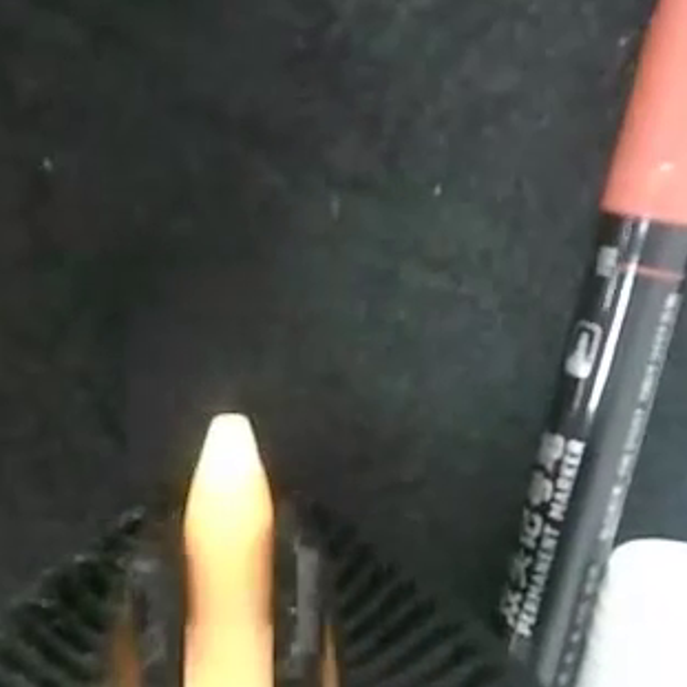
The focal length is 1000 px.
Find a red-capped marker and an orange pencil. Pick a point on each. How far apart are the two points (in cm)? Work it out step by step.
Red-capped marker: pixel (621, 345), depth ≈ 11.1 cm
Orange pencil: pixel (226, 635), depth ≈ 12.4 cm
Offset across the image ≈ 5.7 cm
Depth offset = 12.4 - 11.1 = 1.3 cm
Total distance = sqrt(offset across the image^2 + depth offset^2) = sqrt(5.7^2 + 1.3^2) = 5.8 cm
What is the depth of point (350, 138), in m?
0.109
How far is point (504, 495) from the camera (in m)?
0.123
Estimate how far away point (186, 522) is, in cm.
12.1
